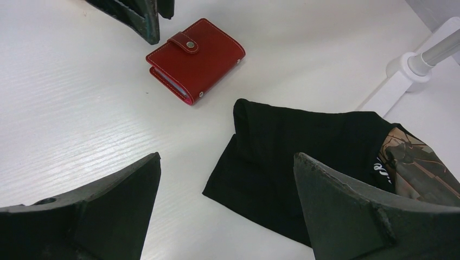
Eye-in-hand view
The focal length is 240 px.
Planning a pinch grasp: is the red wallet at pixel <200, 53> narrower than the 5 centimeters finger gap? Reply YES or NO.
NO
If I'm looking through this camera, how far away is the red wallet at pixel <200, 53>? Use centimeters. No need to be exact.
29 centimeters
